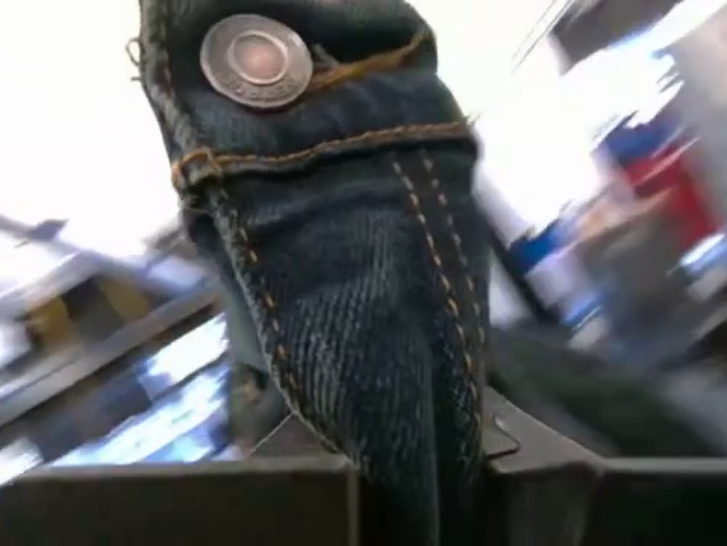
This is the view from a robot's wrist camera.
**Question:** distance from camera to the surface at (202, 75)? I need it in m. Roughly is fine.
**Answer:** The distance from the camera to the surface at (202, 75) is 0.07 metres.

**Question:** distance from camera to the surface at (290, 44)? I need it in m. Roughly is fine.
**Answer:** The distance from the camera to the surface at (290, 44) is 0.08 metres.

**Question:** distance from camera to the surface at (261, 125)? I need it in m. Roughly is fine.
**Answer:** The distance from the camera to the surface at (261, 125) is 0.07 metres.

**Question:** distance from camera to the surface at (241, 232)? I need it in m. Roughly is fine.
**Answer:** The distance from the camera to the surface at (241, 232) is 0.07 metres.

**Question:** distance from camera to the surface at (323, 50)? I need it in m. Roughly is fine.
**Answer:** The distance from the camera to the surface at (323, 50) is 0.08 metres.

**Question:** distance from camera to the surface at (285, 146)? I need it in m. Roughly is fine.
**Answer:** The distance from the camera to the surface at (285, 146) is 0.07 metres.

